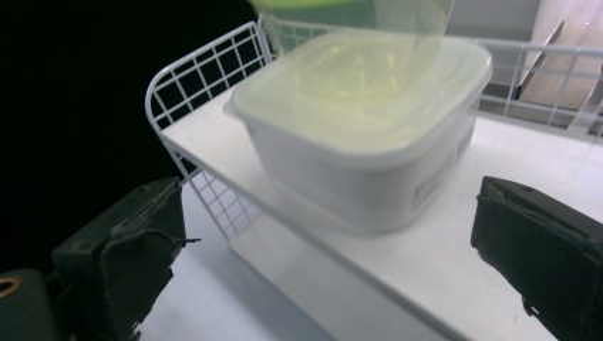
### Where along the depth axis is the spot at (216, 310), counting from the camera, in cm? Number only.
37.5

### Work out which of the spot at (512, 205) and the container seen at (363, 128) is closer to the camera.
spot at (512, 205)

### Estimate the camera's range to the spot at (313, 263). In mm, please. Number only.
374

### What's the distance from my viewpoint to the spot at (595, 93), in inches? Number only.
51.7

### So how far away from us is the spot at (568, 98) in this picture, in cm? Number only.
141.6

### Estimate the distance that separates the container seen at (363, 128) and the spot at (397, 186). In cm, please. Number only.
3.0

